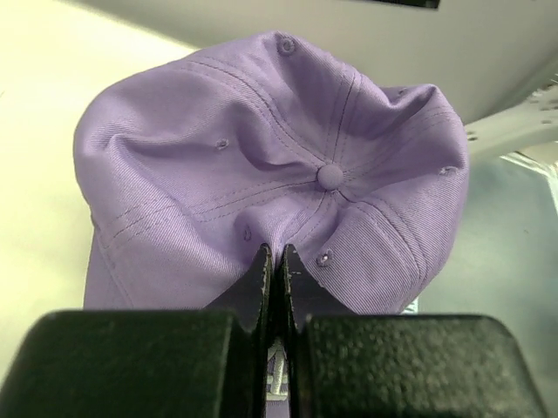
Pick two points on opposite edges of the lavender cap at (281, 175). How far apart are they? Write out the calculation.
True size ~ 17.9 cm
Endpoints: (80, 187), (468, 164)
Size in pixels = sqrt((468 - 80)**2 + (187 - 164)**2) = 389 px
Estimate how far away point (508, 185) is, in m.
0.775
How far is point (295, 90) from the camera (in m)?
0.185
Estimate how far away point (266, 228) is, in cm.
15.6
